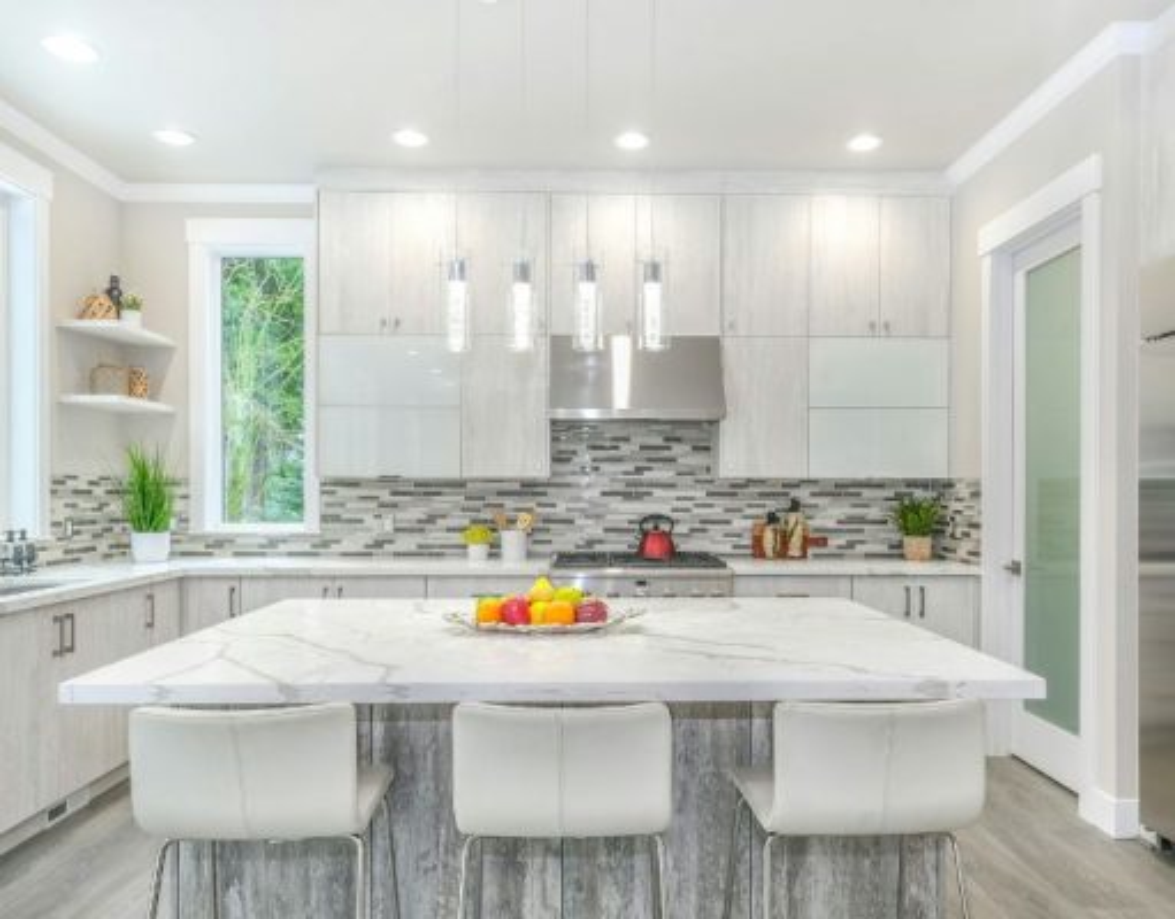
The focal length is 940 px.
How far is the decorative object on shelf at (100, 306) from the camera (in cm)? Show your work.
Opposite edges: (76, 314), (118, 314)
True span ≈ 20.4 cm
Span in the image = 118 - 76 = 42 px
Depth = focal length · true span / span in the image = 940 · 20.4 / 42 = 456.6 cm
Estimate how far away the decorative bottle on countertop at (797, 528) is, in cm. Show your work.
Opposite edges: (796, 496), (795, 559)
True span ≈ 33.7 cm
Span in the image = √((796 - 795)² + (559 - 496)²) = 63 px
Depth = focal length · true span / span in the image = 940 · 33.7 / 63 = 502.8 cm
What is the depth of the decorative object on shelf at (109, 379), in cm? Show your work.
Opposite edges: (88, 378), (129, 378)
True span ≈ 20.8 cm
Span in the image = 129 - 88 = 41 px
Depth = focal length · true span / span in the image = 940 · 20.8 / 41 = 476.9 cm
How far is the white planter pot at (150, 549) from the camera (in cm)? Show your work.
Opposite edges: (130, 547), (171, 547)
True span ≈ 20.4 cm
Span in the image = 171 - 130 = 41 px
Depth = focal length · true span / span in the image = 940 · 20.4 / 41 = 467.7 cm
